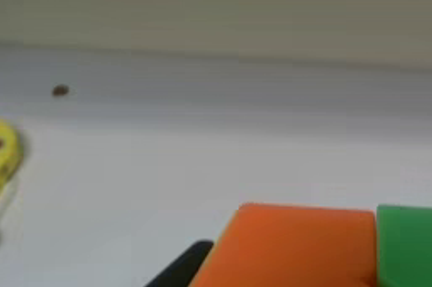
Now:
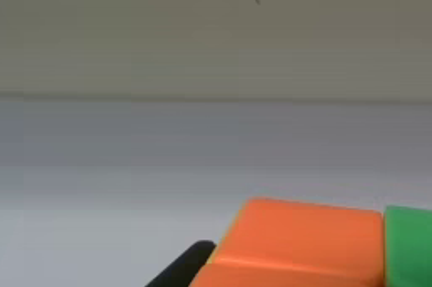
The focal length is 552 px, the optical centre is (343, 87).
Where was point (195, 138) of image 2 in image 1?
[227, 85]
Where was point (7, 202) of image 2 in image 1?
[106, 125]
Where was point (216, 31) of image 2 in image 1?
[243, 9]
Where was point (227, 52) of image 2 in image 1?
[250, 25]
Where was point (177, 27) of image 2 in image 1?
[215, 6]
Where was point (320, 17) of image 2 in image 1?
[319, 4]
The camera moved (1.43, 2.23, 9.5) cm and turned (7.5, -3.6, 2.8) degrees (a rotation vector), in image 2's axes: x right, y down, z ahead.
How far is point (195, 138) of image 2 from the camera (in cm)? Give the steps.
In image 1: (227, 85)
Lens distortion: small
With the camera's turn undone = (227, 85) rotated by (-7.5, 3.6, -2.8) degrees = (264, 162)
Disparity in x = 264 − 195 = 69 px
Pixels from centre = 264 − 343 = -79 px
Depth = (focal length × move right − pixels from centre × move ahead) ÷ disparity = (552 × 1.43 − (-79) × 9.5) ÷ 69 = (789.36 − (-750.5)) ÷ 69 = 1539.86 ÷ 69 = 22.3 cm
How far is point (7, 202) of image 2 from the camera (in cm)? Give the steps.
In image 1: (106, 125)
Lens distortion: small
With the camera's turn undone = (106, 125) rotated by (-7.5, 3.6, -2.8) degrees = (146, 208)
Disparity in x = 146 − 7 = 139 px
Pixels from centre = 146 − 343 = -197 px
Depth = (focal length × move right − pixels from centre × move ahead) ÷ disparity = (552 × 1.43 − (-197) × 9.5) ÷ 139 = (789.36 − (-1871.5)) ÷ 139 = 2660.86 ÷ 139 = 19.1 cm
